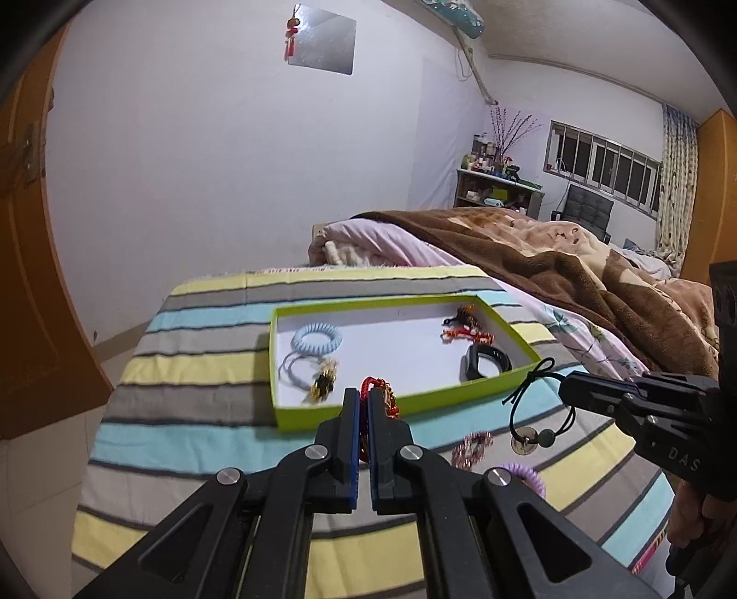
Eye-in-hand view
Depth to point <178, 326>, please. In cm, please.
About 32.1 cm.
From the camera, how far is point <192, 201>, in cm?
About 95.5 cm.
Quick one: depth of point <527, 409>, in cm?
About 25.6 cm.
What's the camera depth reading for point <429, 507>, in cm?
About 5.8 cm.
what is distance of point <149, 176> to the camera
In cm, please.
About 76.2 cm.
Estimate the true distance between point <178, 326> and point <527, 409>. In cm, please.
About 43.7 cm.
